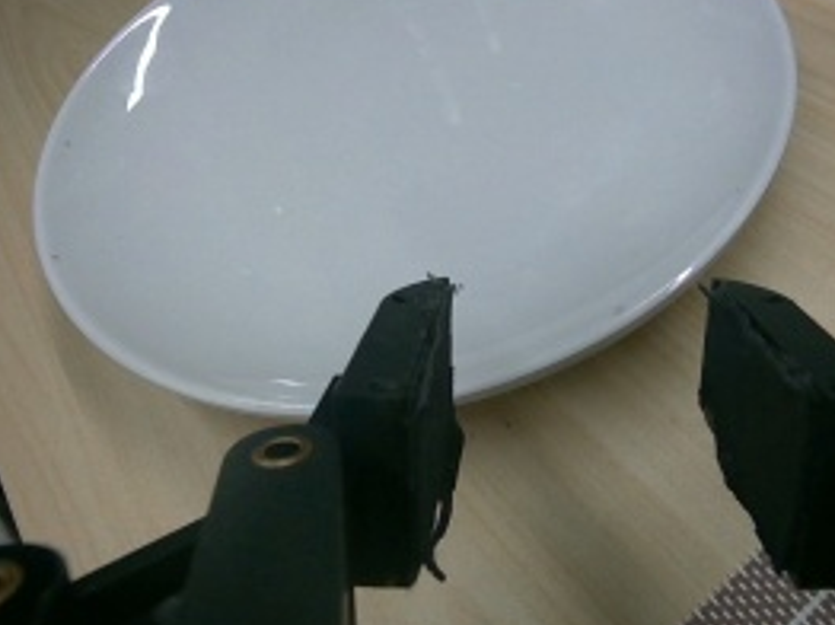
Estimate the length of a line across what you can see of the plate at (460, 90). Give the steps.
Real size ≈ 19.0 cm
Edges: (43, 159), (776, 159)
Apparent size = 776 − 43 = 733 px
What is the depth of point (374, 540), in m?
0.07
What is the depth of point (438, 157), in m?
0.20
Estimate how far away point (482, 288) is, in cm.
16.6
